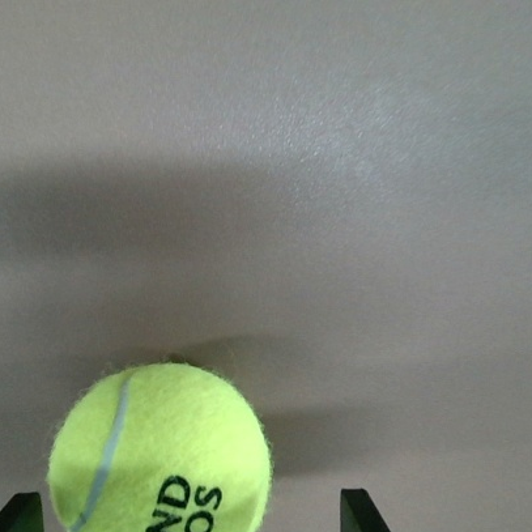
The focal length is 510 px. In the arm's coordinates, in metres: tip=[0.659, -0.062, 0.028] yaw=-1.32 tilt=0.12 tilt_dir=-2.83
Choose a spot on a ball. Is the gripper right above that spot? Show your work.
Ball: at (160, 467)
Spot straight below the gripper: (191, 499)
Offset right in the picture ≈ -0.007 m
Offset up in the picture ≈ 0.026 m
Picture right, in the arm's axes = (cos(yaw), sin(yaw)) = (cos(-1.32), sin(-1.32)) = (0.248, -0.969)
Picture up, in the arm's axes = (-sin(yaw), cos(yaw)) = (0.969, 0.248)
Move = offset right * picture right + offset up * picture up = -0.007 * (0.248, -0.969) + 0.026 * (0.969, 0.248) = (0.023, 0.013) m
Goal = tip + move = (0.659, -0.062) + (0.023, 0.013) = (0.682, -0.049) m
Length of the move = sqrt(0.023^2 + 0.013^2) = 0.026 m
Lined up (within 0.02 m)? 0.026 >= 0.02, so no
